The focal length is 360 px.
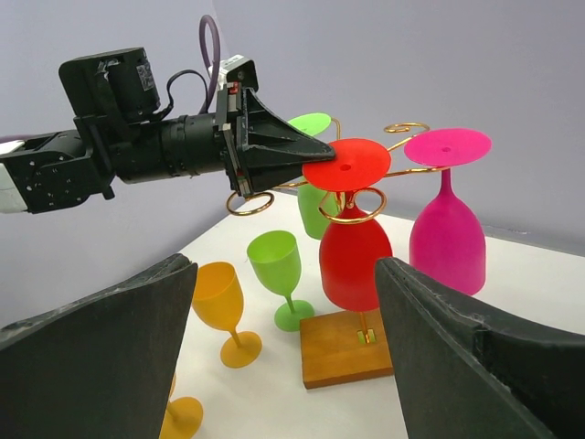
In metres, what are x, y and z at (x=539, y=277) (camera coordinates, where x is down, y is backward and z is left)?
(0.102, -0.599, -0.421)

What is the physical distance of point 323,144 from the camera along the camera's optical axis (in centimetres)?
31.9

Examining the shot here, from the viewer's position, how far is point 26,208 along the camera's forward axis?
32.3 centimetres

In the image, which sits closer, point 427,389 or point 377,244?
point 427,389

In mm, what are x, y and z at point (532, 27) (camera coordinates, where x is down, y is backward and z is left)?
(-277, -521, -356)

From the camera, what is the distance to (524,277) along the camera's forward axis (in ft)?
1.991

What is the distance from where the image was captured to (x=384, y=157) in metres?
0.296

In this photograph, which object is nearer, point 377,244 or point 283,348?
point 377,244

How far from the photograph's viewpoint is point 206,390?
57.3 centimetres

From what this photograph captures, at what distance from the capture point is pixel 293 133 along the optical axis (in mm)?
330

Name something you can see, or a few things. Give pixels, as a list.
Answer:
- red glass (355, 256)

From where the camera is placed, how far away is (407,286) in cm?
11.2

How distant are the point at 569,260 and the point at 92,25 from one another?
1001 mm

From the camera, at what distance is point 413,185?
0.824 m

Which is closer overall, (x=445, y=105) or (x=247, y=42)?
(x=445, y=105)

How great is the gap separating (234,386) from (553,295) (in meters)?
0.526

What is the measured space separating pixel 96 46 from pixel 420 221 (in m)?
0.726

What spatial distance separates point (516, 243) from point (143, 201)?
0.825 m
